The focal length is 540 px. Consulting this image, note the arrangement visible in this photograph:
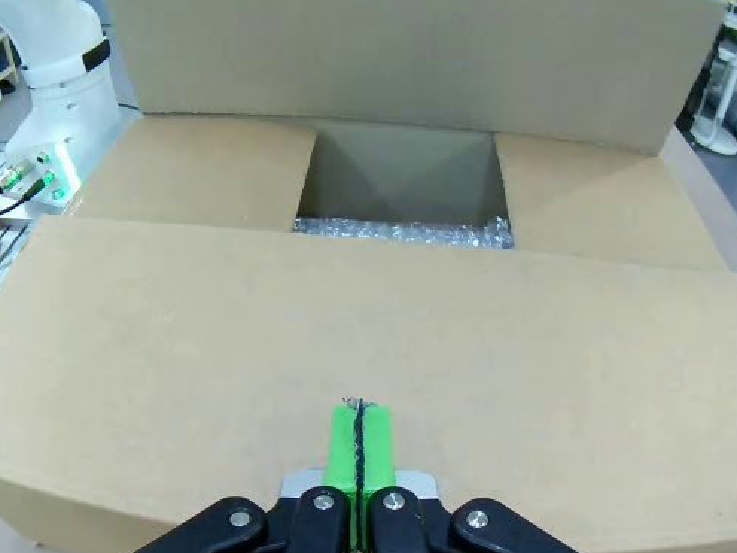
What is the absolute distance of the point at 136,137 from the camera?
0.30 m

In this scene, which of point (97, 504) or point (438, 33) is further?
point (438, 33)

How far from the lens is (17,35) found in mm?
473

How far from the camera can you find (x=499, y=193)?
33.4 cm

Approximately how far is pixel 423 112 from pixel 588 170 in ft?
0.35

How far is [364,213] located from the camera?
1.228 feet

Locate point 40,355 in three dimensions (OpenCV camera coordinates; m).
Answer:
(-0.124, 0.030, 0.177)

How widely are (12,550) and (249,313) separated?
0.19m

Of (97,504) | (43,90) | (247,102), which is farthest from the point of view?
(43,90)

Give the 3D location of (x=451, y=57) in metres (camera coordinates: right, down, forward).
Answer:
(0.049, -0.124, 0.287)

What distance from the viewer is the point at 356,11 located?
0.887ft

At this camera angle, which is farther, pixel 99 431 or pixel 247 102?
pixel 247 102

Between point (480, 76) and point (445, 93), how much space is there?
0.076 ft

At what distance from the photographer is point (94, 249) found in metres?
0.22

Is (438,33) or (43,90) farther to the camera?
(43,90)

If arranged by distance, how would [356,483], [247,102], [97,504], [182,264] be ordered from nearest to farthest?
[356,483], [97,504], [182,264], [247,102]

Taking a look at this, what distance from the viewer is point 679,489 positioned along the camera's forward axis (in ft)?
0.50

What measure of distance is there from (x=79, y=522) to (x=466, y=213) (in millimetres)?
299

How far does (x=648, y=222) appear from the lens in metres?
0.27

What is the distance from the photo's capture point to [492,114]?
31.4 cm

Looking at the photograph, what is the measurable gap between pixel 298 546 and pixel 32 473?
11.5 cm

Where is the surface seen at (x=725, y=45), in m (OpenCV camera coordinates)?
(1.954, -1.245, 2.279)

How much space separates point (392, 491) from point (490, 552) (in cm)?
2.5
